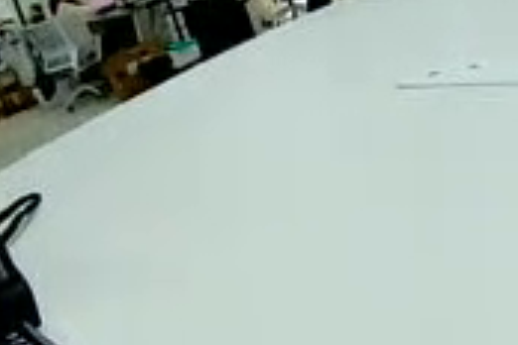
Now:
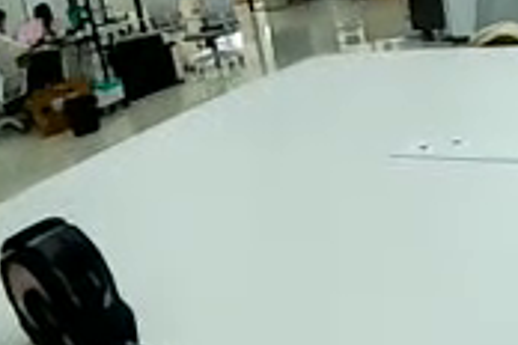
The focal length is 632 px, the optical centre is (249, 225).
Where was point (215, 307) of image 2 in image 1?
[135, 279]
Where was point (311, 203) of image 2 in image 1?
[289, 149]
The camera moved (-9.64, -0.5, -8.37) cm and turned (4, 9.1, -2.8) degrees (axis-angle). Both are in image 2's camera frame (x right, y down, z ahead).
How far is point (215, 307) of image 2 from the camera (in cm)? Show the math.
Match in image 1: (135, 279)
Lens distortion: small
Without the rotation = (135, 279) rotated by (-4, -9.1, 2.8) degrees = (22, 319)
Shift in x = 22 − 215 = -193 px
Pixels from centre = 22 − 249 = -227 px
Depth = (focal length × move right − pixels from centre × move ahead) / shift = (632 × (-9.64) − (-227) × (-8.37)) / (-193) = (-6092.48 − 1899.99) / (-193) = -7992.47 / (-193) = 41.4 cm
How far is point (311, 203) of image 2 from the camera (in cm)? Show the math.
Match in image 1: (289, 149)
Lens distortion: small
Without the rotation = (289, 149) rotated by (-4, -9.1, 2.8) degrees = (191, 193)
Shift in x = 191 − 311 = -120 px
Pixels from centre = 191 − 249 = -58 px
Depth = (focal length × move right − pixels from centre × move ahead) / shift = (632 × (-9.64) − (-58) × (-8.37)) / (-120) = (-6092.48 − 485.46) / (-120) = -6577.94 / (-120) = 54.8 cm
